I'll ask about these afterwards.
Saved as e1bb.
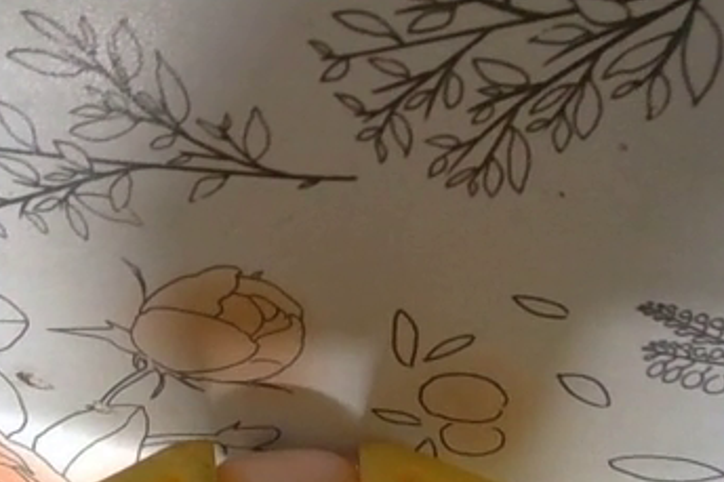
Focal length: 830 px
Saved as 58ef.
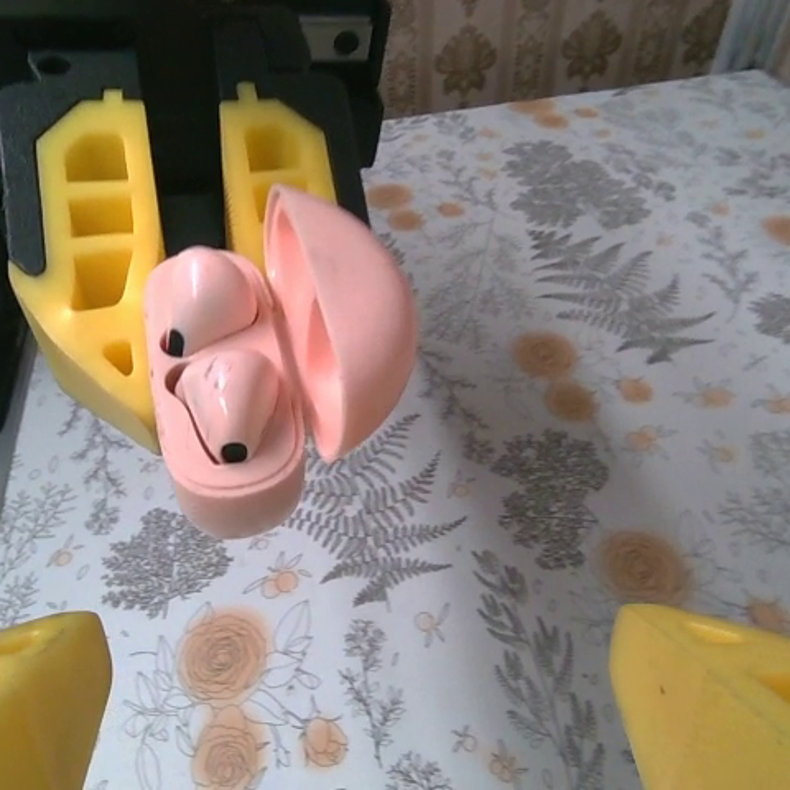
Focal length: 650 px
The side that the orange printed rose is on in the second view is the left.
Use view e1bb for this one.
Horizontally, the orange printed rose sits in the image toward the left.
